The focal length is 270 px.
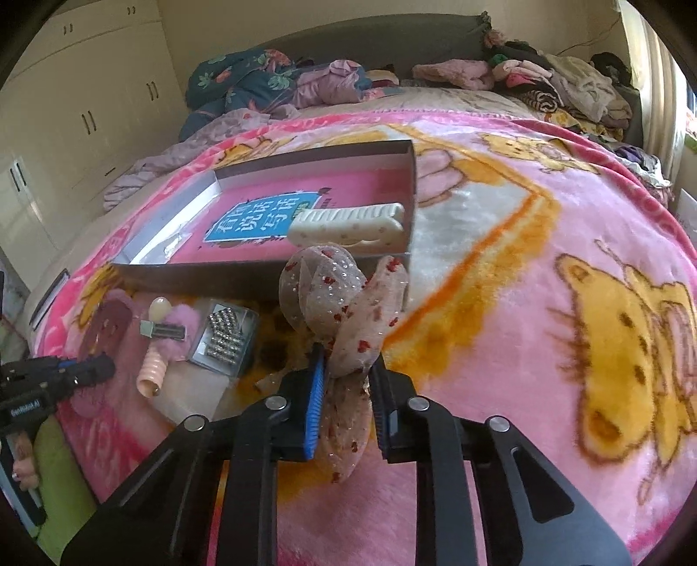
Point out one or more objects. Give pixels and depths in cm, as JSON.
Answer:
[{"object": "box", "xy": [262, 272], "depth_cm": 15.6}]

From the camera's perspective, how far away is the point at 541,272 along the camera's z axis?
150 mm

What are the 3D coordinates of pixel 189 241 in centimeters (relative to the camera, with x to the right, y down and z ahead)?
(-18.4, -5.2, 27.3)

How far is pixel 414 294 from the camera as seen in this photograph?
0.166m

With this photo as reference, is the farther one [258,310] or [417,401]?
[258,310]

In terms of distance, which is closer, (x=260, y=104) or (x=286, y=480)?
(x=286, y=480)

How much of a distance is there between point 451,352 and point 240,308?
0.122m

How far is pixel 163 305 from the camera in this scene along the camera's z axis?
16.4cm

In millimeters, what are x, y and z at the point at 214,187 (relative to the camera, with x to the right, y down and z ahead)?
(-209, -155, 366)

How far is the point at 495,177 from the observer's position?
261 millimetres

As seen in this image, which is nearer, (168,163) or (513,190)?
(513,190)

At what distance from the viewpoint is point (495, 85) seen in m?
1.068

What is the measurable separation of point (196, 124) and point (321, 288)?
1441 mm

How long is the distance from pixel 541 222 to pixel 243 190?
0.375m

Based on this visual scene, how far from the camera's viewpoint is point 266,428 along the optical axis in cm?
6.4

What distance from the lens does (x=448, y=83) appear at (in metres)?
1.133

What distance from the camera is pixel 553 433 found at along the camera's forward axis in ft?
0.283

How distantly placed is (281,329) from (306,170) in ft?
0.815
